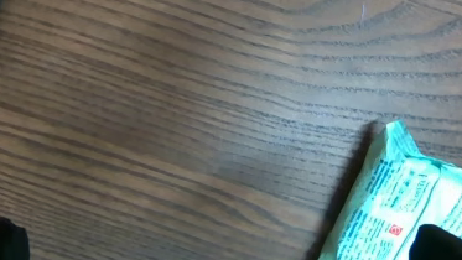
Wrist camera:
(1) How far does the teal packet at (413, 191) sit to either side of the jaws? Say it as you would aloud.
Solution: right: nine centimetres
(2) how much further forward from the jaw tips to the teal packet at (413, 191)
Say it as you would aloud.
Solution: eight centimetres
